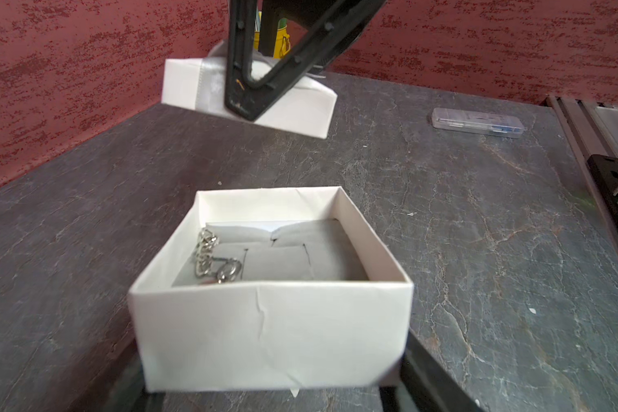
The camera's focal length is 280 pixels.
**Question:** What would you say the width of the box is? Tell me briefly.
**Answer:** Somewhere near 7 cm.

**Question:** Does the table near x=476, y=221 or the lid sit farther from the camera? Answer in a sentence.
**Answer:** The more distant is the table.

